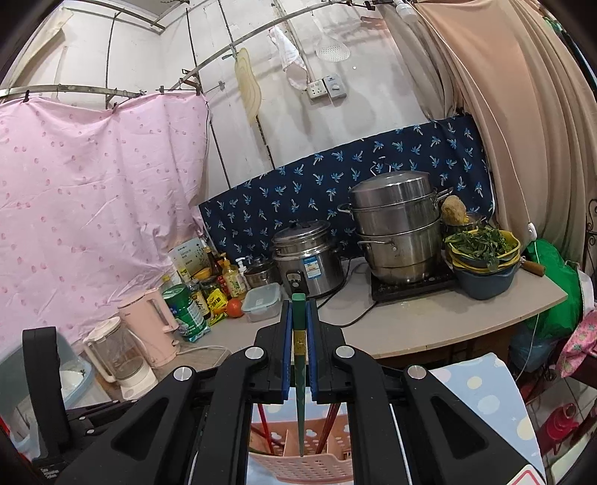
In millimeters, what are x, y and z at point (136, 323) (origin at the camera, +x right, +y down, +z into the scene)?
(-523, 231, 574)

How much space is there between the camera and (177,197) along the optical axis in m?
1.009

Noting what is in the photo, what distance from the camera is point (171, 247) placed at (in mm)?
1040

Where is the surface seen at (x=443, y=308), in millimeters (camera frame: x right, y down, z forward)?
(405, 163, 547)

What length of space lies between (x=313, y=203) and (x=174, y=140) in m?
0.793

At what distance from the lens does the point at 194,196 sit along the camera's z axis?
1.141 metres

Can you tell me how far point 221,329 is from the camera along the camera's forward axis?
0.833m

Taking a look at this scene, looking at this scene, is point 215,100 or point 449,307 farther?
point 215,100

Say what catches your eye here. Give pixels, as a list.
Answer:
- green chopstick (298, 358)

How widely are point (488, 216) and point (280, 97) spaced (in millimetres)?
1122

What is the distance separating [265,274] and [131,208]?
0.690m

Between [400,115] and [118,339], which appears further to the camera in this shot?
[400,115]

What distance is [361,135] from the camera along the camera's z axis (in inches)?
38.20

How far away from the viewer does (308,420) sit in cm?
26.9

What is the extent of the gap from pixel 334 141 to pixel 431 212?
0.630 m

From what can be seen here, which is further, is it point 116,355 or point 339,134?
point 339,134

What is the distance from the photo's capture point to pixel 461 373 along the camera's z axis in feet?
1.169

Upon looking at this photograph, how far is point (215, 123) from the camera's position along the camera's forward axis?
1.118 m
